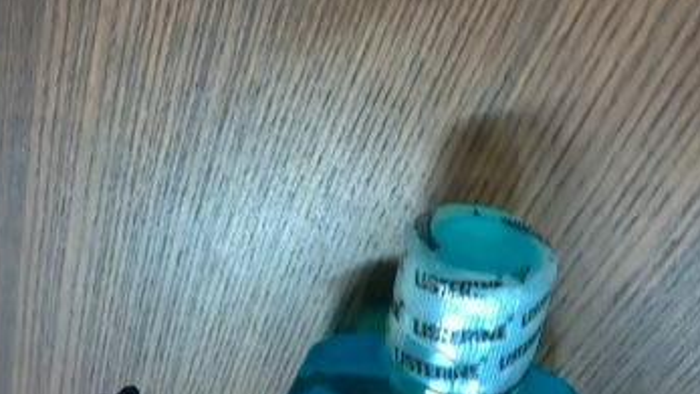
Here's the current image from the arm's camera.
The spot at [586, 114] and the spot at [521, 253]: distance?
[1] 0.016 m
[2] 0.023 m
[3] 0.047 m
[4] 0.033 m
4
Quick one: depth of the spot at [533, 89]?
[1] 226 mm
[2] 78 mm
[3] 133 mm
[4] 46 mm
3
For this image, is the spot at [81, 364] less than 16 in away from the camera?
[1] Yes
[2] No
1
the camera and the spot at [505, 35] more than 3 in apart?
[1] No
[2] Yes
2
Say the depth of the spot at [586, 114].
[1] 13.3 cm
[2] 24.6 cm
1
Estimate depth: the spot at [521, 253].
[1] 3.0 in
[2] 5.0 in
2
